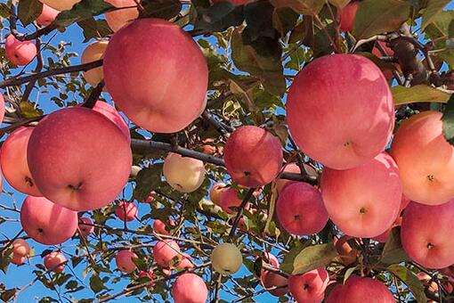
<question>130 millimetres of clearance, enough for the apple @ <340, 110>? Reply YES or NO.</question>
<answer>YES</answer>
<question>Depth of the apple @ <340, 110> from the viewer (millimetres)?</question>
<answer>562</answer>
